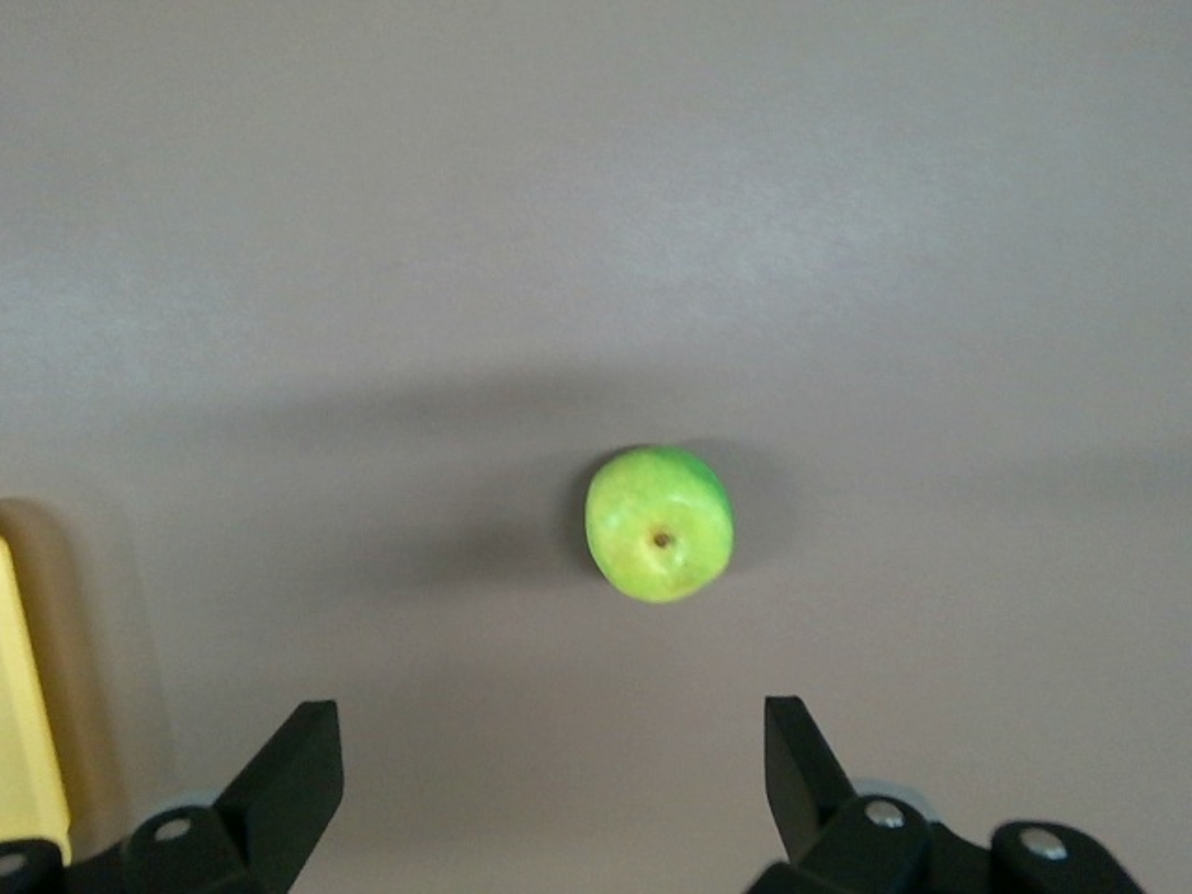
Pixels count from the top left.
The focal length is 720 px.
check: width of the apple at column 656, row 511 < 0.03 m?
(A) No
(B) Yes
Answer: A
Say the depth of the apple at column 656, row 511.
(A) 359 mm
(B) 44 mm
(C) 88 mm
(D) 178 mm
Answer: A
